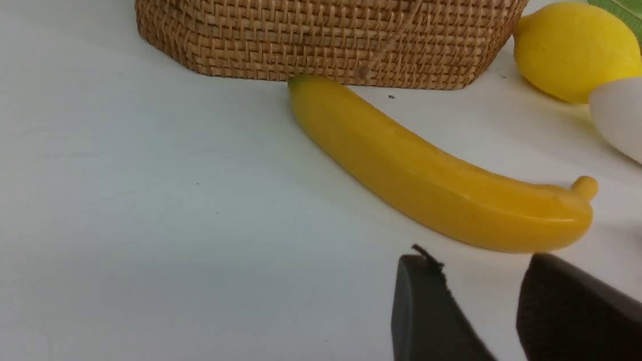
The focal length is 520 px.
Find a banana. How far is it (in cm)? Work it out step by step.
Location: (502, 213)
Edges: (300, 124), (585, 231)
Apparent size = √((585 - 300)² + (231 - 124)²) = 304 px
Actual size ≈ 15.4 cm
Distance from the camera = focal length × actual size / apparent size = 520 × 15.4 / 304 = 26.3 cm
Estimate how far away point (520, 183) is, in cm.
25.5
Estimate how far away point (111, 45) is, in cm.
32.6
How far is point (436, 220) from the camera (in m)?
0.26
